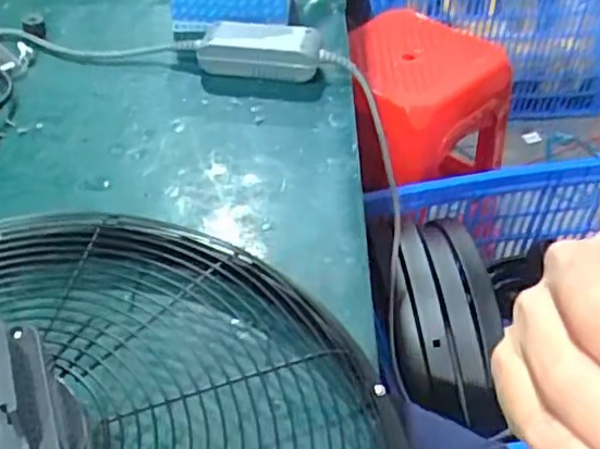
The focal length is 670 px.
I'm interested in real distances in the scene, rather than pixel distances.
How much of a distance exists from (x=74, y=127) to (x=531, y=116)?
134.2 cm

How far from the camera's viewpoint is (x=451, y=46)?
1.211 metres

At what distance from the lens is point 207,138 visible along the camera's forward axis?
2.078 feet

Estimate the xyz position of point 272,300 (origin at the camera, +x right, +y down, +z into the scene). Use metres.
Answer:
(-0.020, 0.056, 0.494)

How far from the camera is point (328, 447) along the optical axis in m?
0.409

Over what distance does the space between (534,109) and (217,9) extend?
1.188 metres

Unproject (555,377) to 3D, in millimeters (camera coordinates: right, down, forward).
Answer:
(71, 43, 189)

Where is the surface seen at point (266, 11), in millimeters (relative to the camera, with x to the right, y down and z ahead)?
(-37, -225, 728)

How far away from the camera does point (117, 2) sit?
80.0 cm

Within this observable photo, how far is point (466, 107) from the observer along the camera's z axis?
3.684 feet

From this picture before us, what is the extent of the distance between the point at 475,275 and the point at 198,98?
0.561 m

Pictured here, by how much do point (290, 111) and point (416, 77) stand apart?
1.716ft

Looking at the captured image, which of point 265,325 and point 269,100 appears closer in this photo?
point 265,325

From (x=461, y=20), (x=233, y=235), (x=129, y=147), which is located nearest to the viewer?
(x=233, y=235)

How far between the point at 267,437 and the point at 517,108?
1.458m

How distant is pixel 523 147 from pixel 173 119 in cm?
127.2

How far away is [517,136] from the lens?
1.726m

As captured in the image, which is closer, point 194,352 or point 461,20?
point 194,352

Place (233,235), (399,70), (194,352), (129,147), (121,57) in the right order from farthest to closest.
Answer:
(399,70)
(121,57)
(129,147)
(233,235)
(194,352)

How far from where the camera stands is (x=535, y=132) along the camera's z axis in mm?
1720

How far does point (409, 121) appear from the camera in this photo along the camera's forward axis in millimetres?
1063

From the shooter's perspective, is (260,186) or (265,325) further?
(260,186)

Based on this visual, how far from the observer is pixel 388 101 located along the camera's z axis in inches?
41.70
